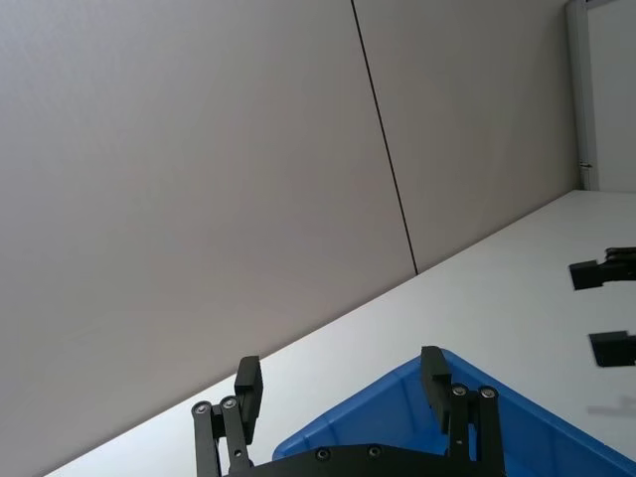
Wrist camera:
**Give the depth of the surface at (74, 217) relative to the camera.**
41.4 cm

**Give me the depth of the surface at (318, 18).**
51.2 cm

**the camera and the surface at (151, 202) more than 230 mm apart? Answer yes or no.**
Yes

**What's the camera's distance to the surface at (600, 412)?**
33.2 cm

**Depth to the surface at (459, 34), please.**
60.7 cm

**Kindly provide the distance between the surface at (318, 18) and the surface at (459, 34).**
24.2 cm

